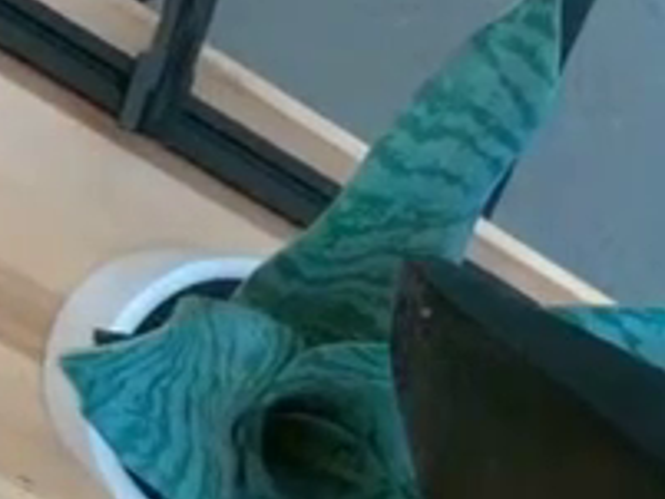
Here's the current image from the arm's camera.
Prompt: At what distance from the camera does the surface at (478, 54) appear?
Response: about 24.5 centimetres

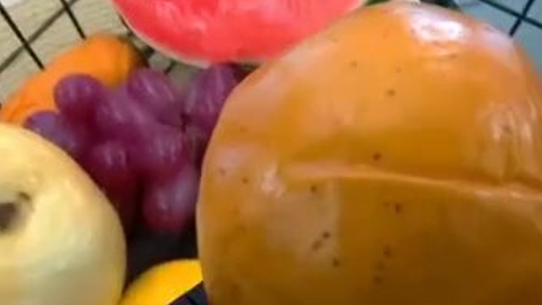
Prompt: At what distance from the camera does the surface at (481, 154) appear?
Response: about 5.8 centimetres

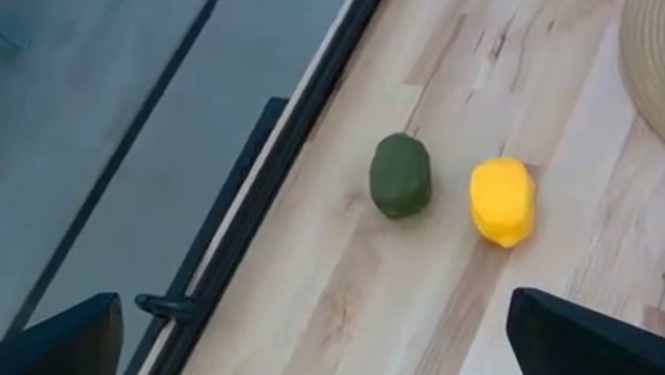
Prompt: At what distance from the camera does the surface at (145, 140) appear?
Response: about 202.3 centimetres

